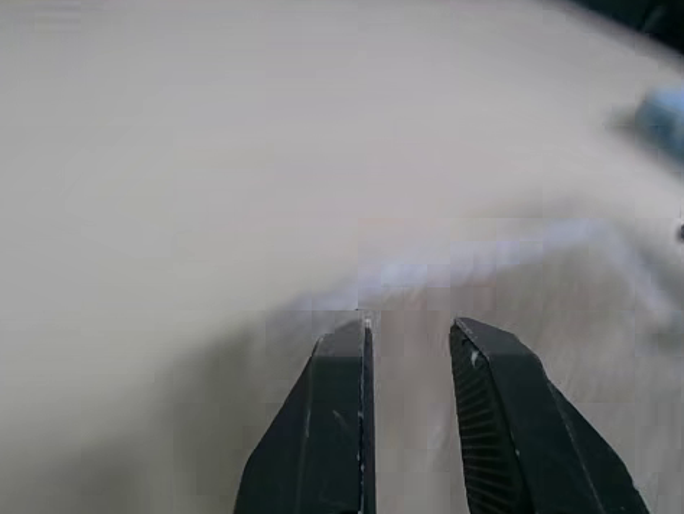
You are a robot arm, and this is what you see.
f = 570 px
The spot at x=162, y=402 lies at roughly 15.0 centimetres from the camera.
In camera coordinates, the spot at x=355, y=338 has a depth of 8.8 centimetres.
In this image, the depth of the spot at x=468, y=449 is roughly 7.9 centimetres.
Relative to the camera, the spot at x=566, y=403 sits at a depth of 6.9 centimetres.
The depth of the spot at x=631, y=133 is 42.2 centimetres.
The distance of the spot at x=631, y=133 from the spot at x=468, y=449 is about 41.4 centimetres.
